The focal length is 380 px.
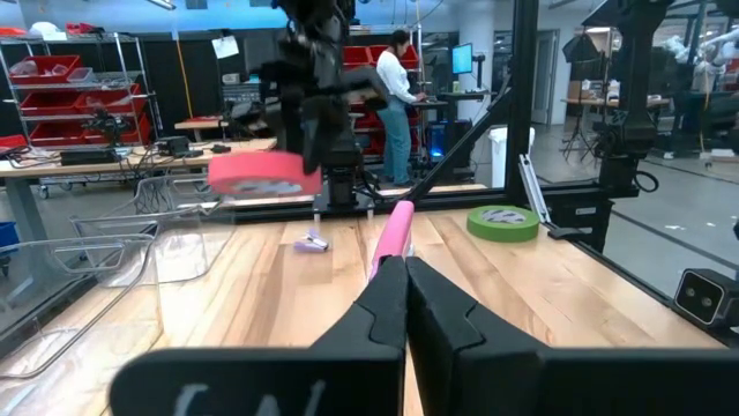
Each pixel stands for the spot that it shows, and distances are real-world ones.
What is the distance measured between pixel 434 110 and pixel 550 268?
399.6cm

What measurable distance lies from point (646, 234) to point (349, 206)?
287.7 centimetres

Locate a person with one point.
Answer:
(393, 98)

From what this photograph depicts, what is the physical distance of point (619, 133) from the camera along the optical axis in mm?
774

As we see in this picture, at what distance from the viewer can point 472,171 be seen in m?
4.509

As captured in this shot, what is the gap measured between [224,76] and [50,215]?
249.1 centimetres

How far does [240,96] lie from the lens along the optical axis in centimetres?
474.8

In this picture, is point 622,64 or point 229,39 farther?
point 229,39

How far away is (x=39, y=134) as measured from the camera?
14.096ft

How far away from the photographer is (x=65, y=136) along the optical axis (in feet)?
14.265

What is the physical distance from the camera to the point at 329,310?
448 mm

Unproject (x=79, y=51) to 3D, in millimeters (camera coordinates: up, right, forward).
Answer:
(1898, -3479, 4384)

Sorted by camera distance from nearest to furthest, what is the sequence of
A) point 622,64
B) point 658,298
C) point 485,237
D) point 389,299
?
point 389,299 < point 658,298 < point 485,237 < point 622,64

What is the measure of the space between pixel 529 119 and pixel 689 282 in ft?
1.425

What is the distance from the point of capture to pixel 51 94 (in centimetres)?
427.0

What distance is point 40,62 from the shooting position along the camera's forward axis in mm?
4184

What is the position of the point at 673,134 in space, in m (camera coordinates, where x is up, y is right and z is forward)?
(0.980, 3.830, 4.706)

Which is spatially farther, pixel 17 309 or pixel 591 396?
pixel 17 309
